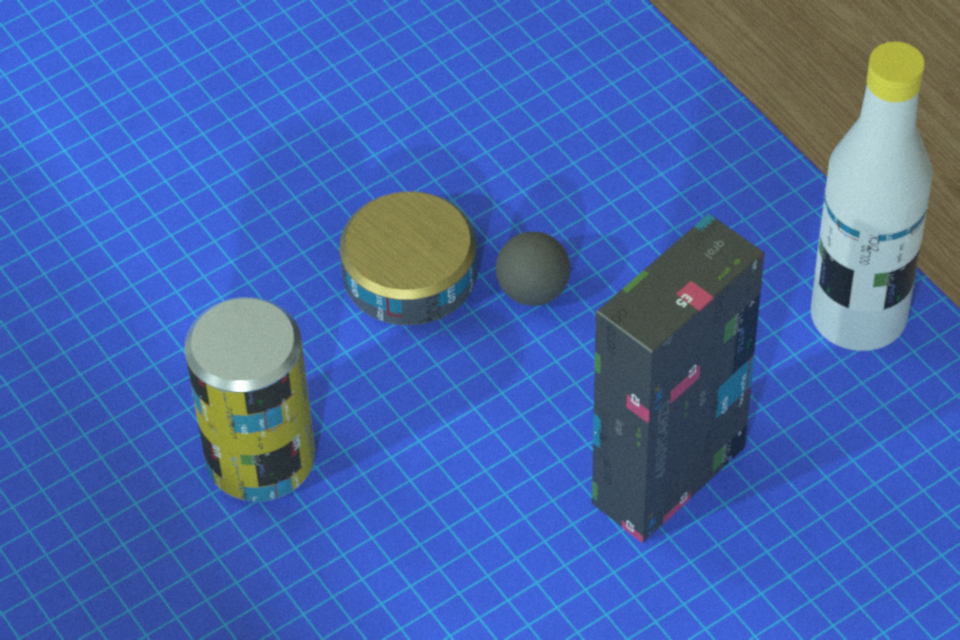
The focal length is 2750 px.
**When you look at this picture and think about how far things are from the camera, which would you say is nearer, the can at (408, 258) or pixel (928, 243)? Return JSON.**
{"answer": "can at (408, 258)"}

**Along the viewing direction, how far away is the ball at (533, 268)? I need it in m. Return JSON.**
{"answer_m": 1.68}

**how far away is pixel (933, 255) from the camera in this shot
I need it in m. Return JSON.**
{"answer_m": 2.64}

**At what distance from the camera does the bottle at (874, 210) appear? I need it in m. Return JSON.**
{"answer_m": 1.58}

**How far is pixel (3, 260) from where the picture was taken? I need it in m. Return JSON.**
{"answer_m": 1.74}

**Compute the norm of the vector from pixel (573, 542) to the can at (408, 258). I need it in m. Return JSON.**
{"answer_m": 0.21}

